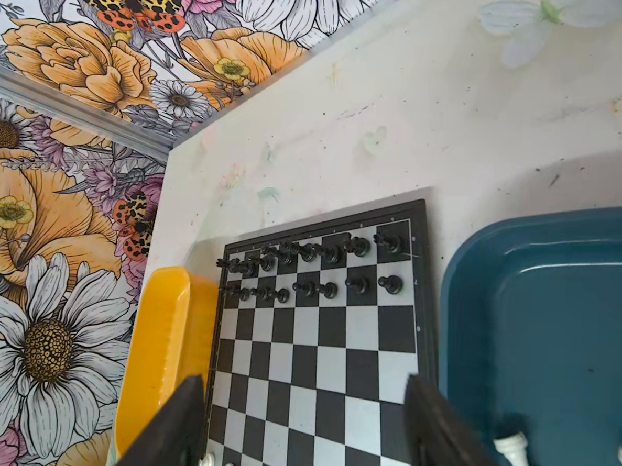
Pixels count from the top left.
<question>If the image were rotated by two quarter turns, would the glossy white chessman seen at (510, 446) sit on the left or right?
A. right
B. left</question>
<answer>B</answer>
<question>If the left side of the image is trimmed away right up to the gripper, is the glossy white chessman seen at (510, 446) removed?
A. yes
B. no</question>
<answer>B</answer>
